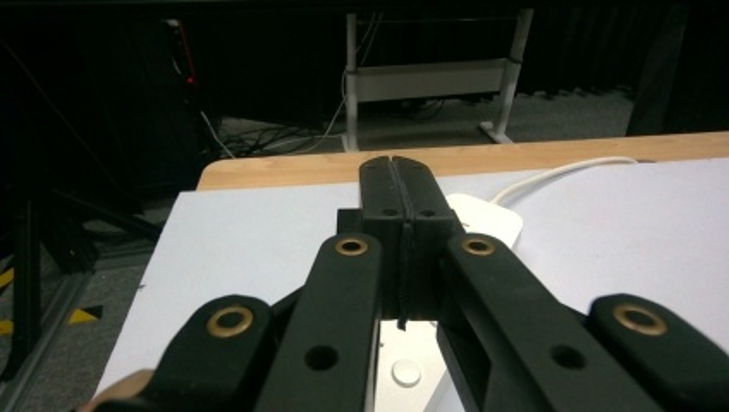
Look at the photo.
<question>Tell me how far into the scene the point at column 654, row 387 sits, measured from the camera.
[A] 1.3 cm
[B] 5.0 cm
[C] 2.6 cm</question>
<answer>B</answer>
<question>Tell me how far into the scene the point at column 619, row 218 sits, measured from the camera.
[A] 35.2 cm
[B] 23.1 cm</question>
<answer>A</answer>
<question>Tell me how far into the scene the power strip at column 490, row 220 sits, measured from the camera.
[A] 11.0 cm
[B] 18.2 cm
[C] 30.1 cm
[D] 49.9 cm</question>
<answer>C</answer>
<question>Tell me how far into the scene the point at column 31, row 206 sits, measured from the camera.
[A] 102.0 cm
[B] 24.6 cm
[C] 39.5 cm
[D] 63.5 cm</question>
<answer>A</answer>
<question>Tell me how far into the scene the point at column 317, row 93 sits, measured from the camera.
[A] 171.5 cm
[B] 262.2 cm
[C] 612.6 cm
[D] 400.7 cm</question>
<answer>A</answer>
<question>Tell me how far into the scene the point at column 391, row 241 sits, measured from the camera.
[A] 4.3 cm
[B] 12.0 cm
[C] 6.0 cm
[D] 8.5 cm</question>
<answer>D</answer>
